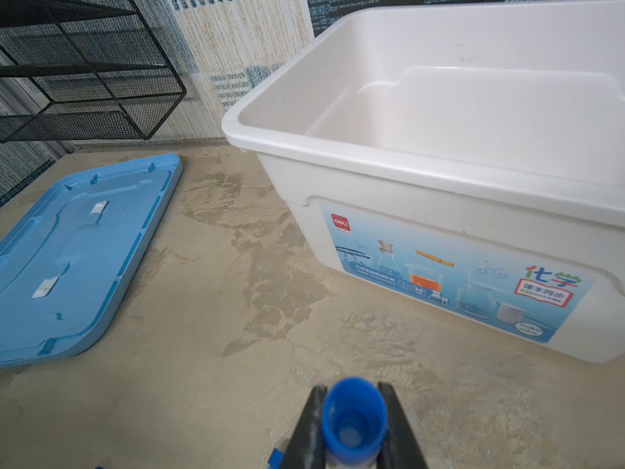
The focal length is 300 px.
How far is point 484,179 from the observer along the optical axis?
130 mm

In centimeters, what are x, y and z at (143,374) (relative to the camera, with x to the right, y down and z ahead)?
(-16.1, 12.8, 32.3)

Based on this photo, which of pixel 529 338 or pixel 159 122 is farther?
pixel 159 122

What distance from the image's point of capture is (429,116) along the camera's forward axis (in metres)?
0.345

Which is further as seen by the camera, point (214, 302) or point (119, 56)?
point (119, 56)

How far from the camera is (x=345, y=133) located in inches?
13.61

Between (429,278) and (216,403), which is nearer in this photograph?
(429,278)

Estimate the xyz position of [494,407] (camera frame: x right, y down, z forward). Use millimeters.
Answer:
(139, 123, 217)

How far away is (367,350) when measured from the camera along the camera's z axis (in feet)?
0.891

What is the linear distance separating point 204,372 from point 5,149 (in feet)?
2.290

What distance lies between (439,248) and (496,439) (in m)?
0.137

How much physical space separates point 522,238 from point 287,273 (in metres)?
0.248

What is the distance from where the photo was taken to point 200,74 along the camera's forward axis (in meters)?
0.547

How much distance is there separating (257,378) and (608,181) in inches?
15.17

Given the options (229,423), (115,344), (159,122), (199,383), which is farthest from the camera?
(159,122)

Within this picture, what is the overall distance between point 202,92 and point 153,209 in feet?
0.718

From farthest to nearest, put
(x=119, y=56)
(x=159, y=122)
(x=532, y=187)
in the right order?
(x=119, y=56), (x=159, y=122), (x=532, y=187)

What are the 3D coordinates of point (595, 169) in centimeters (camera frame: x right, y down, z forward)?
(28.7, -6.2, 27.3)

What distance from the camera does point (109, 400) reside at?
1.039 feet

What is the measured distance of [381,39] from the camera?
12.89 inches

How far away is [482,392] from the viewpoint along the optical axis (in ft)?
0.736

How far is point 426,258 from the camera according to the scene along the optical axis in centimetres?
21.5

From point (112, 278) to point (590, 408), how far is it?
0.500 m
